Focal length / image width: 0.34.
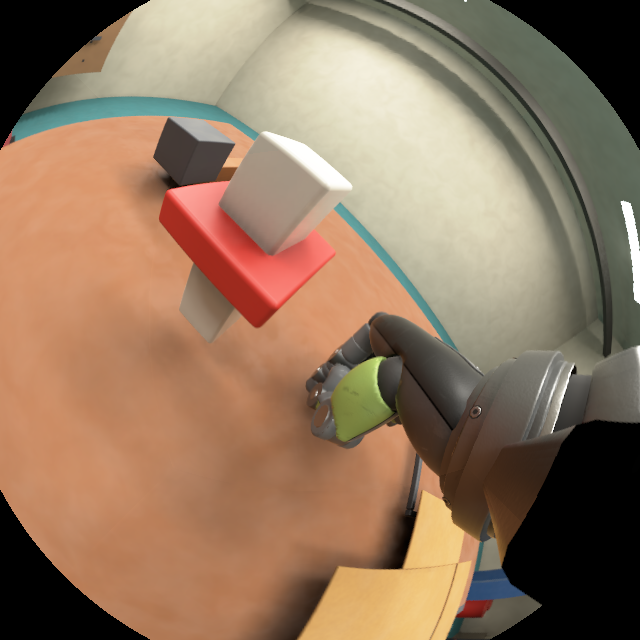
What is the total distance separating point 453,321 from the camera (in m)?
4.25

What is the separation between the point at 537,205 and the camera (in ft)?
7.27

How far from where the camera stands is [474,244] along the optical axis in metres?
3.26

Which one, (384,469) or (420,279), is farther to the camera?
(420,279)

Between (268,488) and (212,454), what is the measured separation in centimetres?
4.5

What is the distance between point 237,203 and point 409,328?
9.1 centimetres

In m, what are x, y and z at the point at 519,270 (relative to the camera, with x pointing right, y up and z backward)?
(4.055, 1.006, -3.038)

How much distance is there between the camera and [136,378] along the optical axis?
3.78 inches

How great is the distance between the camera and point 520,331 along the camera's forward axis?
3.60 m

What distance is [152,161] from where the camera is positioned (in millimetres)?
172

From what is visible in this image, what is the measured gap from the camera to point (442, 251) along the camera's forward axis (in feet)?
11.83

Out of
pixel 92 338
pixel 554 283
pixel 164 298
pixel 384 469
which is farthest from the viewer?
pixel 554 283

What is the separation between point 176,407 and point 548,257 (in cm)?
553.0

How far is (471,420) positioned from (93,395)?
0.568 ft

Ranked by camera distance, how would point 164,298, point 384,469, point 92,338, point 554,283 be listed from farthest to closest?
point 554,283 → point 384,469 → point 164,298 → point 92,338

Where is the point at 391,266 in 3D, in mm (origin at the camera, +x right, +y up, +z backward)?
(1301, 974, -3747)

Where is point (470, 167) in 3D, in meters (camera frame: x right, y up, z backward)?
(2.659, 2.695, -2.528)

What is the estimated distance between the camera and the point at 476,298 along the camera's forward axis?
12.354 feet

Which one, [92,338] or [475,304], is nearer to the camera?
[92,338]

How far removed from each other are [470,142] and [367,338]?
4586 mm

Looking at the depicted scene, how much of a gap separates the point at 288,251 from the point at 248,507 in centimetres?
15.0

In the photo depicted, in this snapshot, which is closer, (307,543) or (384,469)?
(307,543)

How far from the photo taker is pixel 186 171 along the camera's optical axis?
6.00 inches
